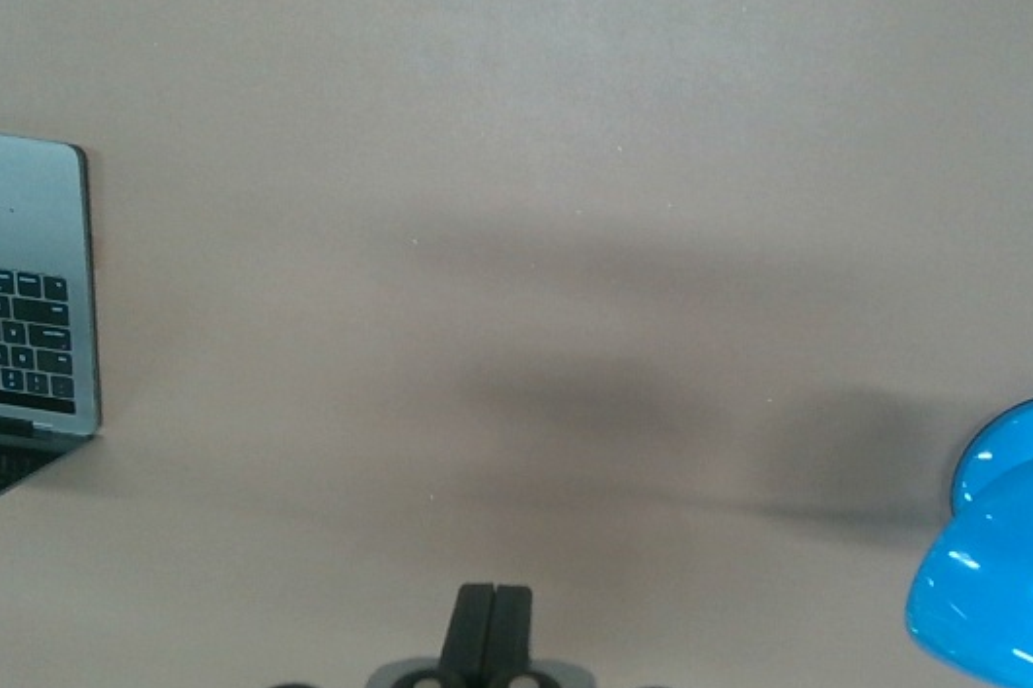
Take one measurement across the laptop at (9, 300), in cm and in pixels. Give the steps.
Real size ~ 23.2 cm
Edge pixels: (9, 137), (9, 486)
Size in pixels = 486 - 137 = 349 px
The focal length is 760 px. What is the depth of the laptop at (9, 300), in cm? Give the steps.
Distance from the camera = focal length * real size / size in pixels = 760 * 23.2 / 349 = 50.5 cm
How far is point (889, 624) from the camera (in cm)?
58.0
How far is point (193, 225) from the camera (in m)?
0.51
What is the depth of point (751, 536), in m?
0.56
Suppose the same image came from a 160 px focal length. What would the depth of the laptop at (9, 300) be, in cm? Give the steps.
Distance from the camera = focal length * real size / size in pixels = 160 * 23.2 / 349 = 10.6 cm
